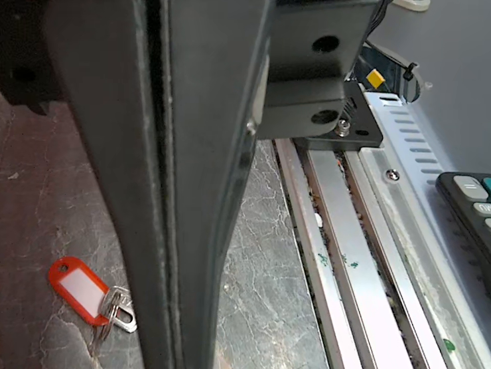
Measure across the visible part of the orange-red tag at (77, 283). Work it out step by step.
Actual size ≈ 3.8 cm
Endpoints: (55, 261), (100, 307)
Size in the image = √((100 - 55)² + (307 - 261)²) = 64 px
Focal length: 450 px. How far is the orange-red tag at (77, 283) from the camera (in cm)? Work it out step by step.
Depth = focal length × actual size / size in the image = 450 × 3.8 / 64 = 26.7 cm
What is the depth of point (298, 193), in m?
0.315
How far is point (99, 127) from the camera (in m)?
0.086
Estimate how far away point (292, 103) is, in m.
0.129
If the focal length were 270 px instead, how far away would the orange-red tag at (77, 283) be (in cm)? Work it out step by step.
Depth = focal length × actual size / size in the image = 270 × 3.8 / 64 = 16.0 cm
